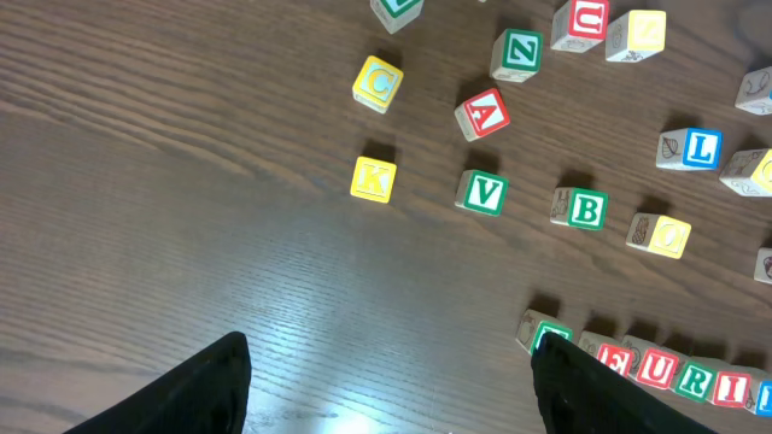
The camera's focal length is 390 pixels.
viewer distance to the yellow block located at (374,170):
0.296 m
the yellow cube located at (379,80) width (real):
0.030 m
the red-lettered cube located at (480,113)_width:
0.036 m
